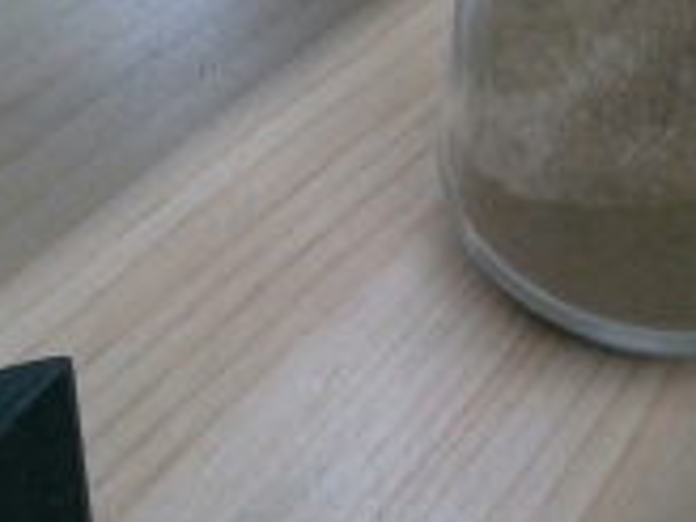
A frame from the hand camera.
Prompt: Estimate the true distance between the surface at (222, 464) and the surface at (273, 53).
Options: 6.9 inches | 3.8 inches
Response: 3.8 inches

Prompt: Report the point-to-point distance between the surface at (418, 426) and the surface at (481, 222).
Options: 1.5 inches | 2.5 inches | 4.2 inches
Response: 1.5 inches

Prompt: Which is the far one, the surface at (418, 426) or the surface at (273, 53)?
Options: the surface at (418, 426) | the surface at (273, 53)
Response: the surface at (273, 53)

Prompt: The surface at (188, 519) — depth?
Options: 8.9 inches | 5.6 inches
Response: 5.6 inches

